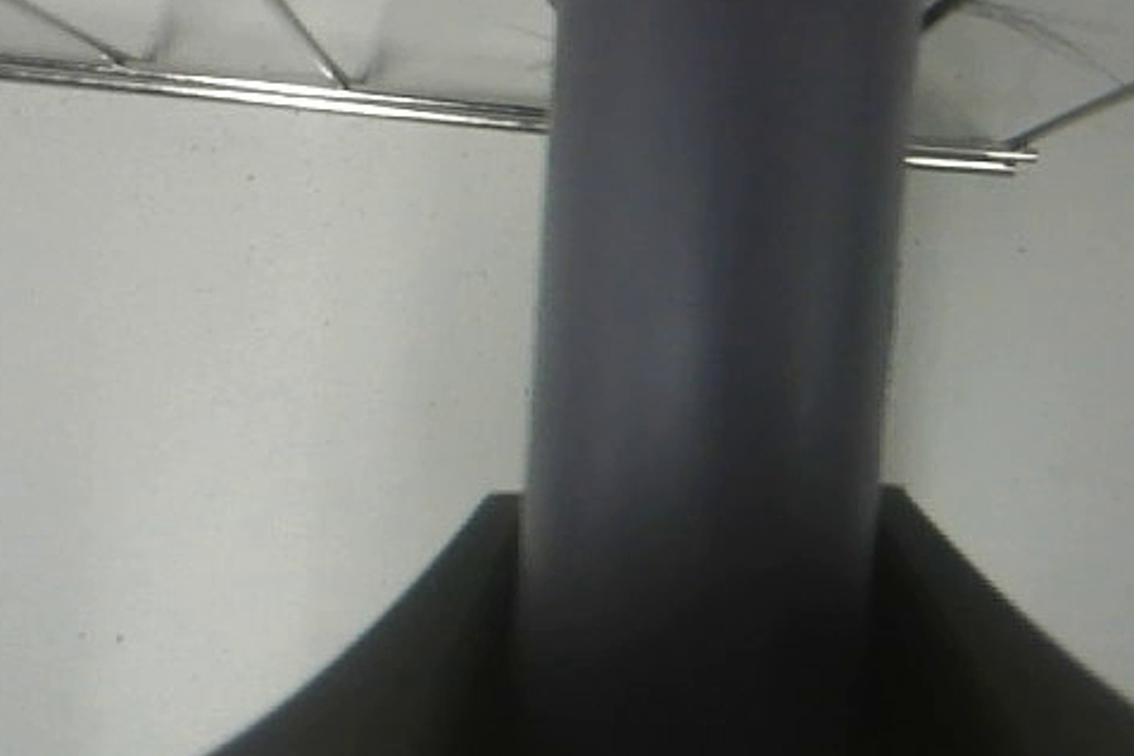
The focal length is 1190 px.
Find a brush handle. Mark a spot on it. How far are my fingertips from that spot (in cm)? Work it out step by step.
Where the fingertips would meet: pixel (689, 574), depth ≈ 12.0 cm
Brush handle: pixel (723, 212), depth ≈ 10.3 cm
Ahead = object depth − fingertip depth = 10.3 − 12.0 = -1.7 cm
Right of the fingertips ≈ 0.3 cm
Down from the fingertips ≈ -3.6 cm
Straight-line distance = √(ahead² + right² + down²) = √((-1.7)² + 0.3² + (-3.6)²) = 4.0 cm
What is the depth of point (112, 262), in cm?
20.3
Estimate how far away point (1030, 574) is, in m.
0.21
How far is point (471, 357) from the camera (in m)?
0.21
